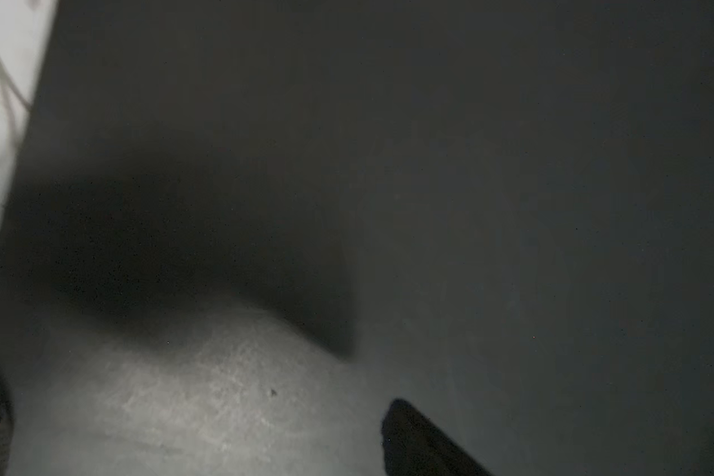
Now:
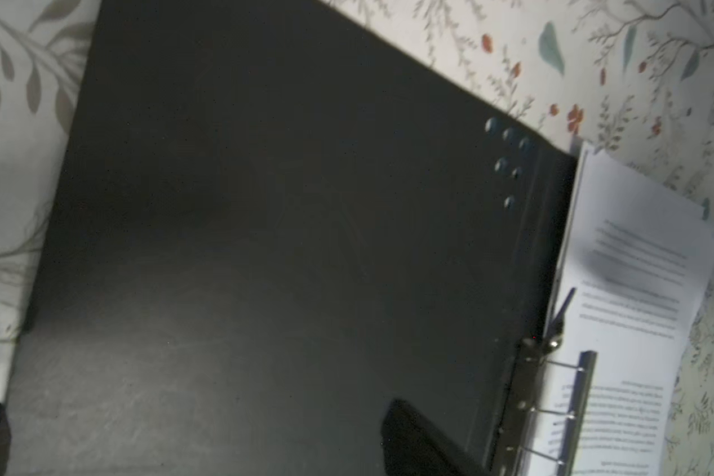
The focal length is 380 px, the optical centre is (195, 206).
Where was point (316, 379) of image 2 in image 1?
out of view
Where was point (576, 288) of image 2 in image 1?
out of view
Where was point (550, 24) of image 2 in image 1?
out of view
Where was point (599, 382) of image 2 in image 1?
out of view
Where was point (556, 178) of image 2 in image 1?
out of view
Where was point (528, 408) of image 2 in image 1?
out of view
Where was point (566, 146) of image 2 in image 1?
out of view
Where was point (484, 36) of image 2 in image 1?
out of view
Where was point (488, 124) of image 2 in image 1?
out of view
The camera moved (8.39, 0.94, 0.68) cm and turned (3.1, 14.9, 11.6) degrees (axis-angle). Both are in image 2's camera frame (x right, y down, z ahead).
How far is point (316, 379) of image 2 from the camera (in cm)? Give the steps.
Same point in image 1: out of view, so can't triangulate
Estimated depth ~ 16.0 cm
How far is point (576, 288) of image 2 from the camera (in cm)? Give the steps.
Same point in image 1: out of view, so can't triangulate
Estimated depth ~ 23.2 cm
